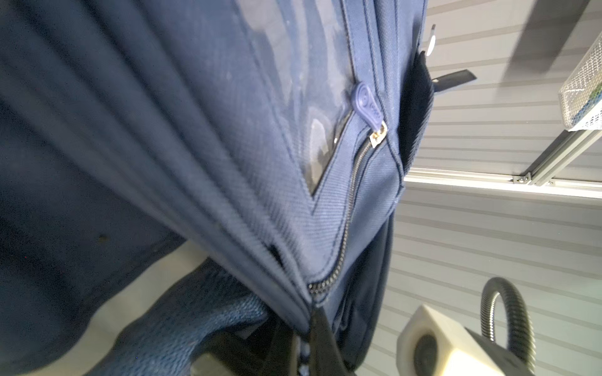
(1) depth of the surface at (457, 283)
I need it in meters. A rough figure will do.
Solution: I'd estimate 0.64m.
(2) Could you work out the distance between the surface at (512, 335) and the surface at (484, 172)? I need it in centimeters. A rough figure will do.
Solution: Roughly 76cm.
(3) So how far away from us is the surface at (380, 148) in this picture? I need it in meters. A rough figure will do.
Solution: Depth: 0.13m.
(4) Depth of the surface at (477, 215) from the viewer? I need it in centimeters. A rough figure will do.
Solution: Looks like 68cm.
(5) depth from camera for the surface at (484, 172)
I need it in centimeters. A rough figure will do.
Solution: About 68cm from the camera.
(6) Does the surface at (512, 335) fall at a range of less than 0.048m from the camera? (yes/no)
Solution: No
